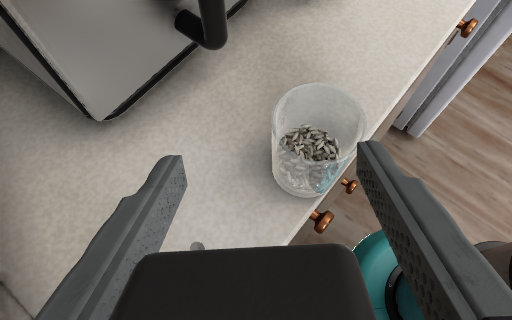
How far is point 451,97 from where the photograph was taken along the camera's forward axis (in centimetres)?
107.8

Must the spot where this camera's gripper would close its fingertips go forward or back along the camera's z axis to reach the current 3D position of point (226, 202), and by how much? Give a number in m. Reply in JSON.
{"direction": "forward", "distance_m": 0.162}

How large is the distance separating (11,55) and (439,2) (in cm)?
49.6

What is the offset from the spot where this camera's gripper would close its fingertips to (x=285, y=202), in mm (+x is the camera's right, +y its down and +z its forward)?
(21, 38, 162)

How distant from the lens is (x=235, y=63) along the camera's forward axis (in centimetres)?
39.6

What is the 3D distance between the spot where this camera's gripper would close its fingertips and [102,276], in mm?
92

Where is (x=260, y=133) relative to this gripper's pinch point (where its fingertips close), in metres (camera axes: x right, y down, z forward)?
(-0.002, -0.029, 0.191)

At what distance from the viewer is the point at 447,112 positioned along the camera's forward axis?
141.7 centimetres

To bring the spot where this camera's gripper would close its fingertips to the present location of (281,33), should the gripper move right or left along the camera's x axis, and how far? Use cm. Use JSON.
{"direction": "right", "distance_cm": 2.3}

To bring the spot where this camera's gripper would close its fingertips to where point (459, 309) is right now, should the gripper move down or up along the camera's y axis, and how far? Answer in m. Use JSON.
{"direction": "down", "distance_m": 0.030}

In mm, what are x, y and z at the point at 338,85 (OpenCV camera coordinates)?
(89, -80, 384)

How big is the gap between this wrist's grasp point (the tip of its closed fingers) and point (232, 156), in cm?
18.3

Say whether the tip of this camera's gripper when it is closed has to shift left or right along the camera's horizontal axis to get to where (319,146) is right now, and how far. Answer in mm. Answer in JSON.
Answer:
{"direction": "right", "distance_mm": 51}

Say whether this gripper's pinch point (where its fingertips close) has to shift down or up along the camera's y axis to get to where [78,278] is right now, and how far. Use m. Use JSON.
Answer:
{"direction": "down", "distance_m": 0.030}

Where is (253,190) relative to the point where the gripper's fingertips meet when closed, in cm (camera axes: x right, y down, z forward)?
(-0.9, 2.7, 16.7)

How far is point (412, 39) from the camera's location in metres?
0.410

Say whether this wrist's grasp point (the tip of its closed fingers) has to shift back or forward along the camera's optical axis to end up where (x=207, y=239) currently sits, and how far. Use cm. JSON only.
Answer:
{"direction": "forward", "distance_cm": 14.8}

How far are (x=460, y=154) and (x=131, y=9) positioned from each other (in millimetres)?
1372

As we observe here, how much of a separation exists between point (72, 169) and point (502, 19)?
3.101 feet

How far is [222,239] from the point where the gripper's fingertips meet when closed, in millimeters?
167
